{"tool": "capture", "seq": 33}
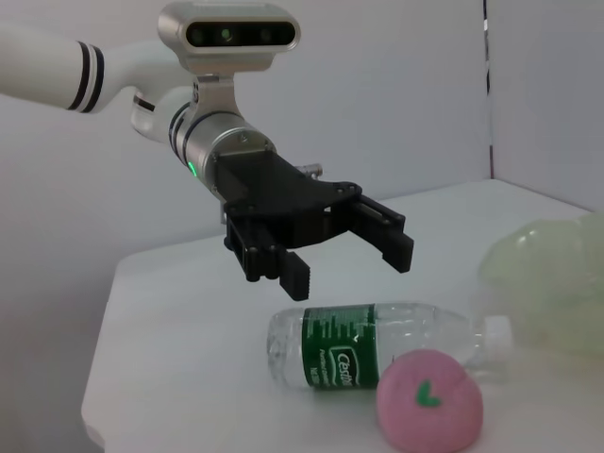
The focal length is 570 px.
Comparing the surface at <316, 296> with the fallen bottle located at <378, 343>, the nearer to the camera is the fallen bottle located at <378, 343>.
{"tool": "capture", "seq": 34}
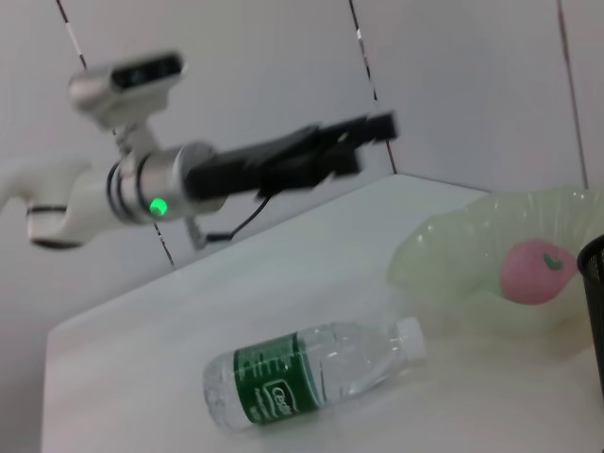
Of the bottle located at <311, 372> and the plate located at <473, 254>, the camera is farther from the plate.
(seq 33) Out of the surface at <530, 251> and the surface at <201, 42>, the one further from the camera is the surface at <530, 251>.
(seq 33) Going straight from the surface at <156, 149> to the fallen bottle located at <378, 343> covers 51.7 cm.
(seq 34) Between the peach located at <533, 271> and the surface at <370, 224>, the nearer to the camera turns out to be the peach located at <533, 271>.
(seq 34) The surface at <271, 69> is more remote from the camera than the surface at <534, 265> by 39.5 cm.
